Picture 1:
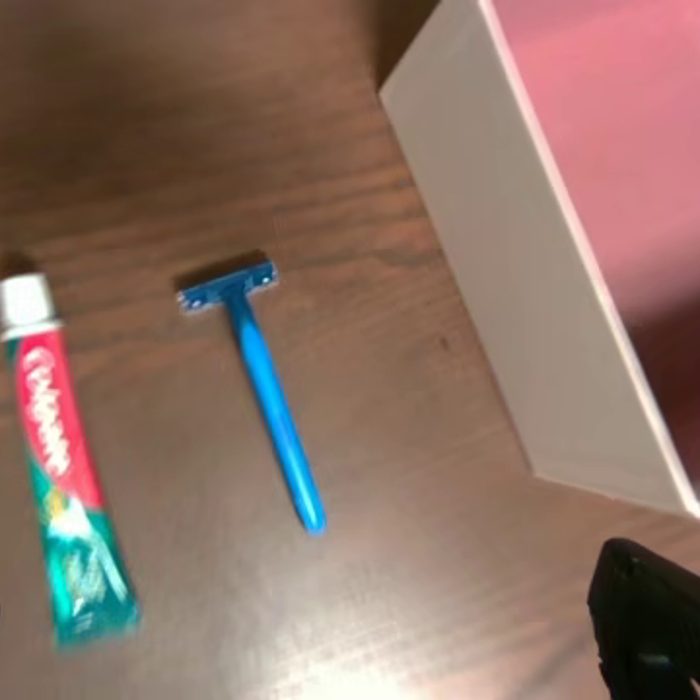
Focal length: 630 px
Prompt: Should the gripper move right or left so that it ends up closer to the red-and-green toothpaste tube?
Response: Left

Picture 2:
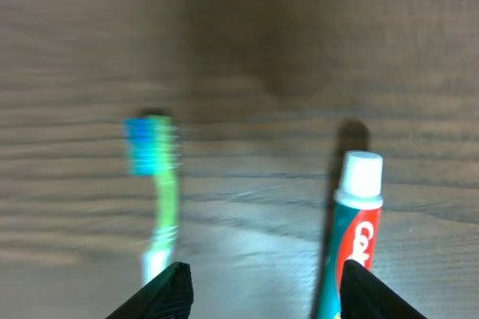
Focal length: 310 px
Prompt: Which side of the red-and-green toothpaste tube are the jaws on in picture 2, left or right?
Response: Left

